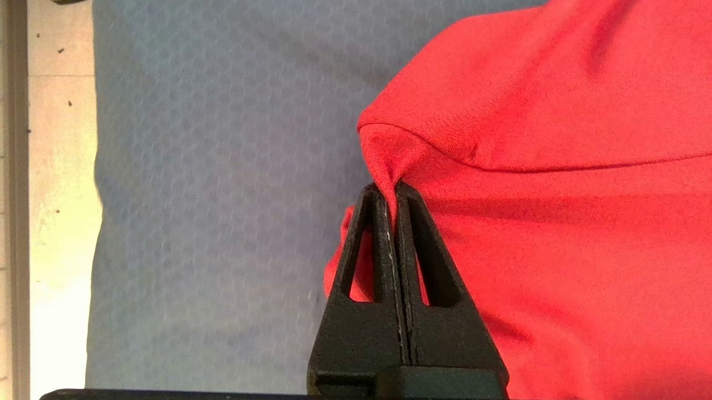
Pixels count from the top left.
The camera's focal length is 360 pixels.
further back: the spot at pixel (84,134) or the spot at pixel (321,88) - the spot at pixel (84,134)
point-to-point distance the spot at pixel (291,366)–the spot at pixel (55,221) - 37.2 in
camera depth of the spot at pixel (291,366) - 7.2 in
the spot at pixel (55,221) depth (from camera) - 33.3 in
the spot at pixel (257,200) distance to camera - 7.1 in
